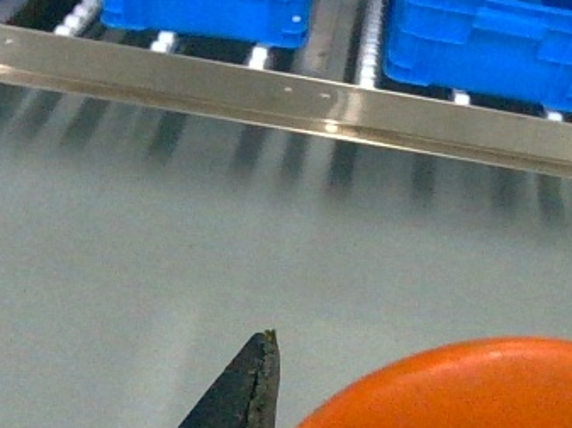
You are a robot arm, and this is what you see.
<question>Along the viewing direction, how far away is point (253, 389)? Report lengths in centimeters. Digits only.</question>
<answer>9.0</answer>
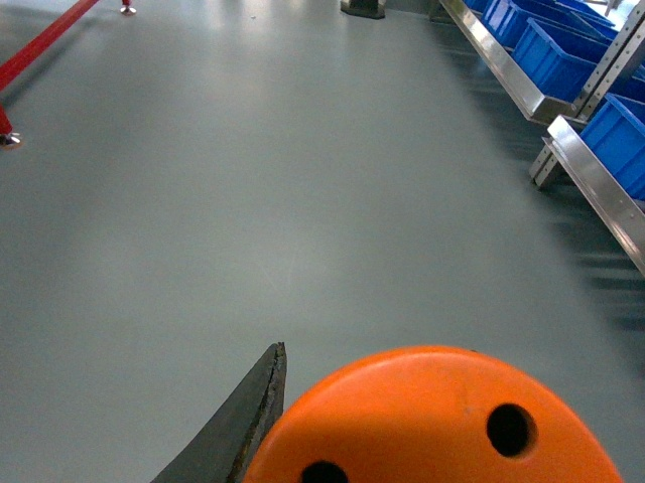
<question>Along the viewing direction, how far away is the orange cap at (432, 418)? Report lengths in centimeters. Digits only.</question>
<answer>6.2</answer>
